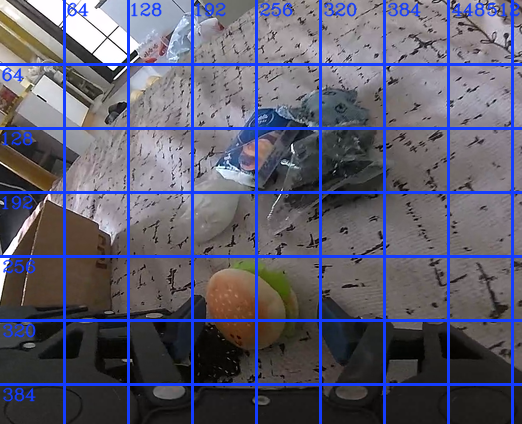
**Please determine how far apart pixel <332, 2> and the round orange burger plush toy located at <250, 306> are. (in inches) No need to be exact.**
15 inches

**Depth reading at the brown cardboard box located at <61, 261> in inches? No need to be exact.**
10 inches

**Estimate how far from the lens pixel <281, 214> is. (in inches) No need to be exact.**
9 inches

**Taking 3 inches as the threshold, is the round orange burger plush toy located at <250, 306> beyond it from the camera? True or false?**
true

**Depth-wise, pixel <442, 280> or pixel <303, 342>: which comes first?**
pixel <442, 280>

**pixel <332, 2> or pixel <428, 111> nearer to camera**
pixel <428, 111>

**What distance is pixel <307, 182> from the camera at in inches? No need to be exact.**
7 inches

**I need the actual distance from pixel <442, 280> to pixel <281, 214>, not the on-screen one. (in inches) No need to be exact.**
5 inches

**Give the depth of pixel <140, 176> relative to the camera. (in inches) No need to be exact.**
16 inches

